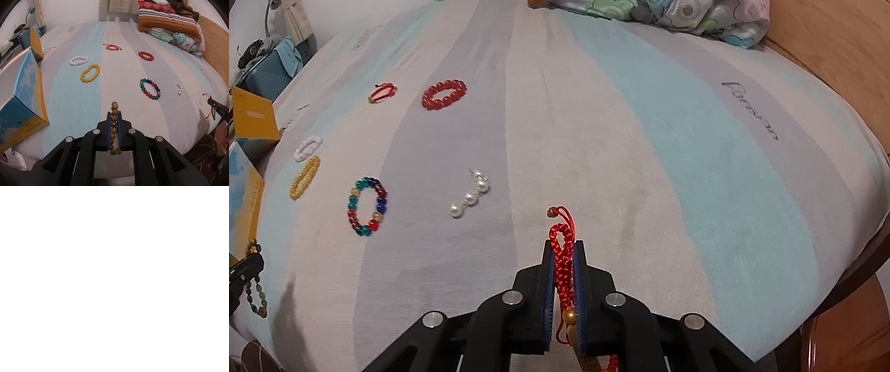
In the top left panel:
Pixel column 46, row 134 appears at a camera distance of 14 centimeters.
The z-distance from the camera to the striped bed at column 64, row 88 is 22 centimeters.
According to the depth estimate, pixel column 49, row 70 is 26 centimeters from the camera.
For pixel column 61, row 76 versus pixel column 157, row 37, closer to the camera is pixel column 61, row 76.
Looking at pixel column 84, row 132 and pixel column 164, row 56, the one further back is pixel column 164, row 56.
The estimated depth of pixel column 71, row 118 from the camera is 17 centimeters.
